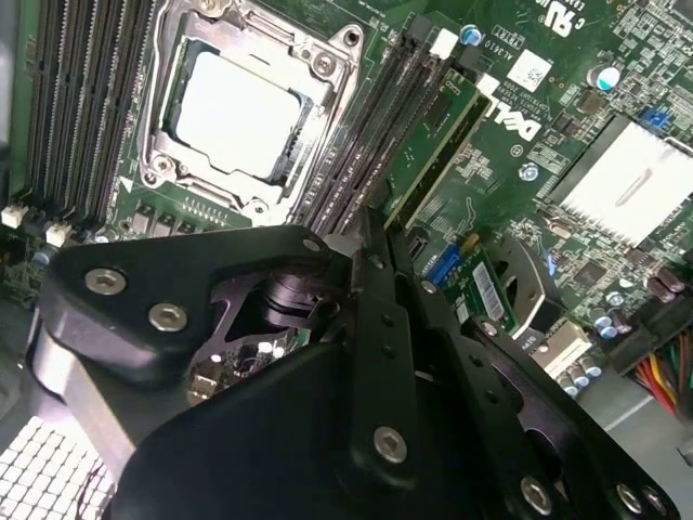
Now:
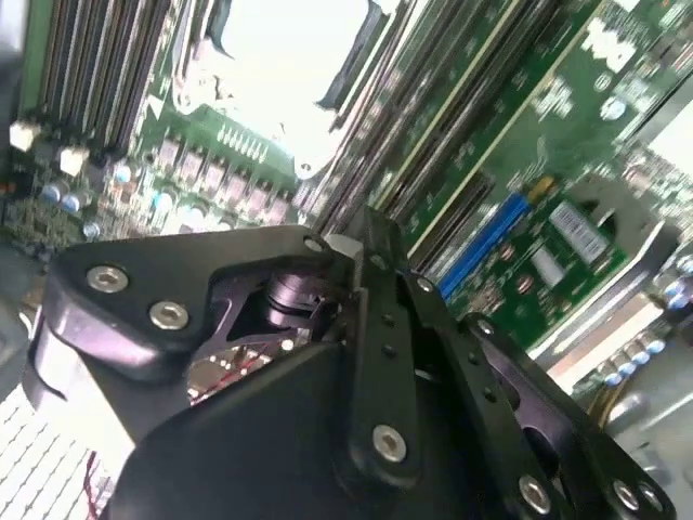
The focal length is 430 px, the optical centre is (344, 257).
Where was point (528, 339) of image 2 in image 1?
hidden
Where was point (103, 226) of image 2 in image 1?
hidden
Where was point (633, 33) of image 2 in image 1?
[538, 110]
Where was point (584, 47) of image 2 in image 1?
[497, 121]
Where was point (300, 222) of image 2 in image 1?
hidden
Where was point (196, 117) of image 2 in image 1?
[162, 191]
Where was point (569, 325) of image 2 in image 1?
hidden
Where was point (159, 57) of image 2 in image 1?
[126, 145]
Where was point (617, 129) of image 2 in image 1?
[535, 188]
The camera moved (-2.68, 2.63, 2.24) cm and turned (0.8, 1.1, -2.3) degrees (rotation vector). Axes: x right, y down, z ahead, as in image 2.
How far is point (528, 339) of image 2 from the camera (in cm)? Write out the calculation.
Same point in image 1: hidden, so can't triangulate
Depth by eye ≈ 14.1 cm
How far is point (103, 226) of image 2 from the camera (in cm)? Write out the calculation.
Same point in image 1: hidden, so can't triangulate
Depth by eye ≈ 20.8 cm
